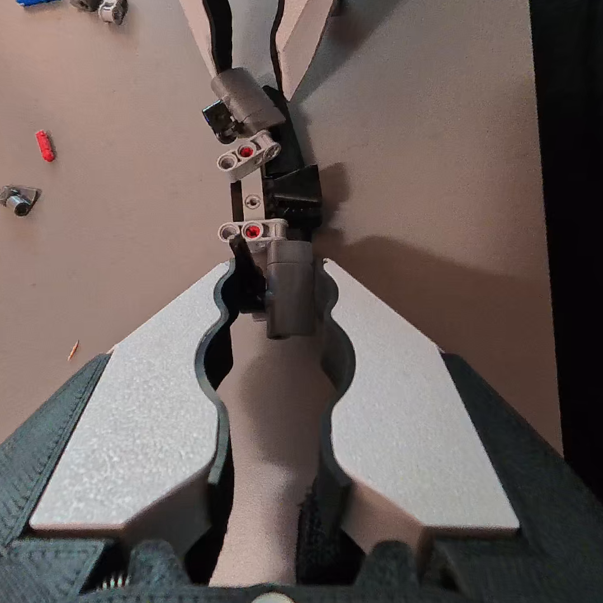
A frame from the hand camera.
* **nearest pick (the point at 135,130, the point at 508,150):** the point at 508,150
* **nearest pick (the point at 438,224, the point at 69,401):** the point at 69,401
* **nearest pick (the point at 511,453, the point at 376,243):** the point at 511,453
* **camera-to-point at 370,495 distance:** 6.7 cm
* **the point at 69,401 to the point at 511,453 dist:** 7.7 cm
